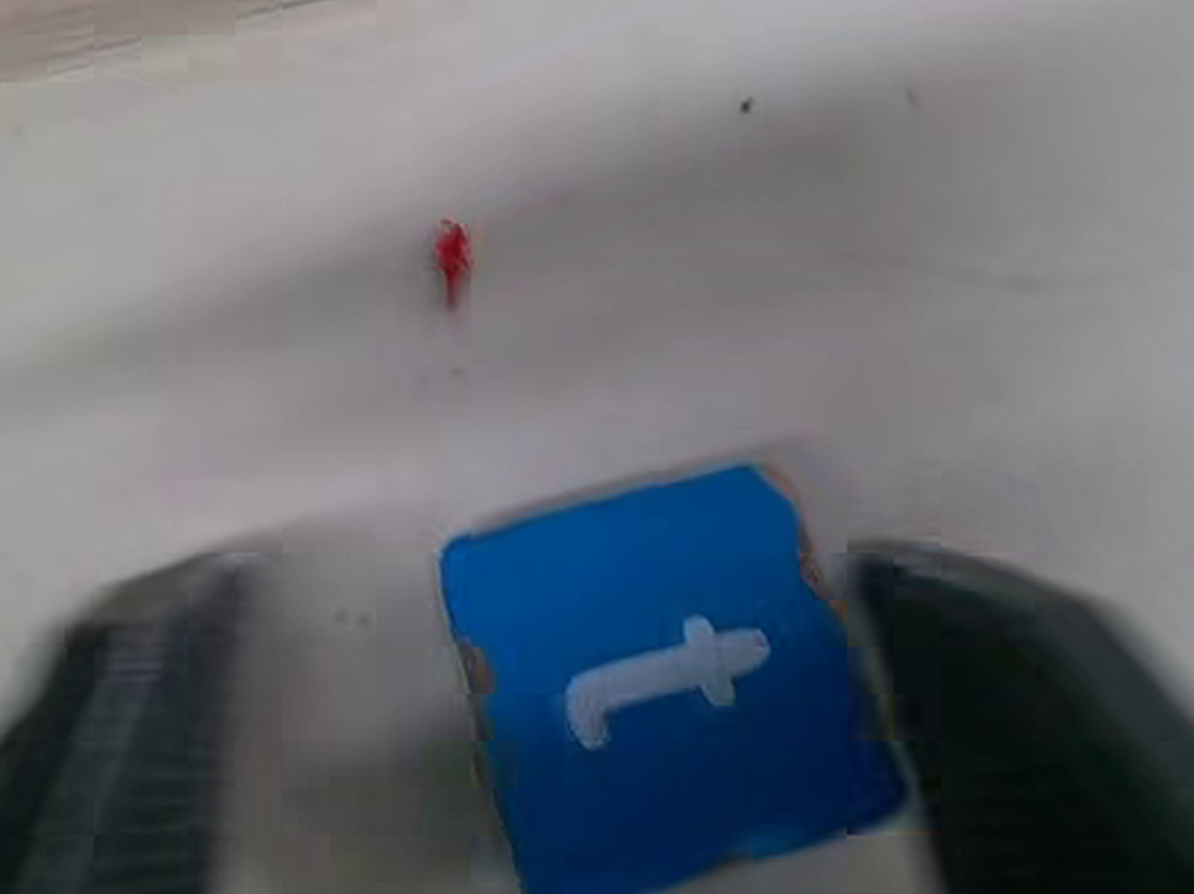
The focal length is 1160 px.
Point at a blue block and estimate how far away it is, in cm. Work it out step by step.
Pixel: (657, 651)
Edge pixels: (612, 499), (718, 863)
Size in pixels = sqrt((718 - 612)**2 + (863 - 499)**2) = 379 px
Physical size ~ 3.2 cm
Depth = focal length * physical size / size in pixels = 1160 * 3.2 / 379 = 9.8 cm
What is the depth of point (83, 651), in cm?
7.9
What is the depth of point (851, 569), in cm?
11.0
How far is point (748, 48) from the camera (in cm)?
12.6
